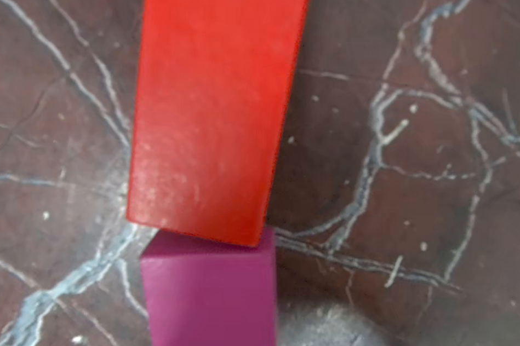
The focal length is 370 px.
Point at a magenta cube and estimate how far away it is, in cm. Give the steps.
Location: (207, 281)
Edge pixels: (145, 299), (276, 296)
Span in pixels = √((276 - 145)² + (299 - 296)²) = 131 px
Actual span ≈ 3.0 cm
Distance from the camera = focal length × actual span / span in pixels = 370 × 3.0 / 131 = 8.5 cm
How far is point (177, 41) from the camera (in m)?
0.069
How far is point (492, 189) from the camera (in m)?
0.093
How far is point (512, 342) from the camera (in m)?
0.107
